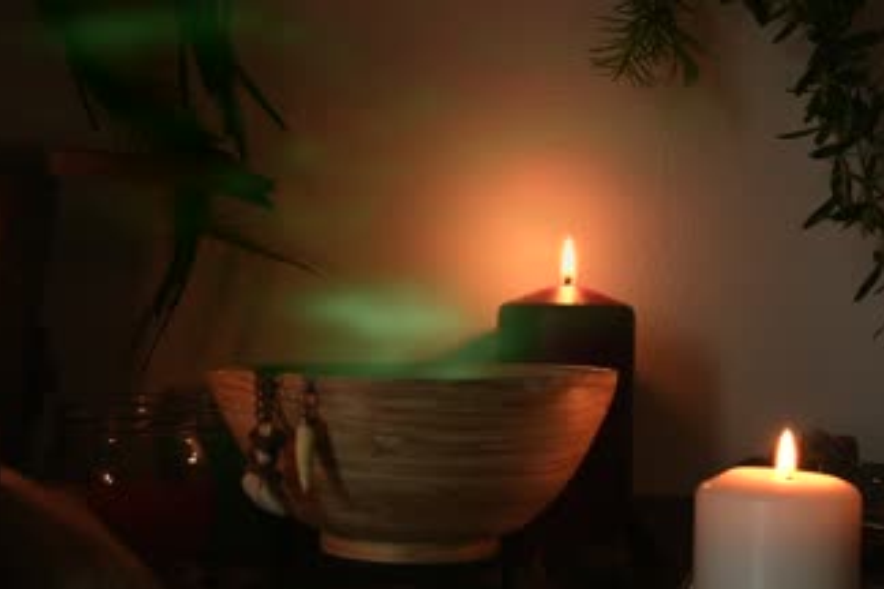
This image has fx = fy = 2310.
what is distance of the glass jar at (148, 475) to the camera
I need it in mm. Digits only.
1003

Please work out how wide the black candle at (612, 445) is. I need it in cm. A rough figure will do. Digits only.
6

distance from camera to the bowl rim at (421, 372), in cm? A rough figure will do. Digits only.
111

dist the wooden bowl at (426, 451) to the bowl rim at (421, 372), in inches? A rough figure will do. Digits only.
8

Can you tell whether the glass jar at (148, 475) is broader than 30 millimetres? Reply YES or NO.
YES

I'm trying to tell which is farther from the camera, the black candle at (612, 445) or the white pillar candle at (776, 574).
black candle

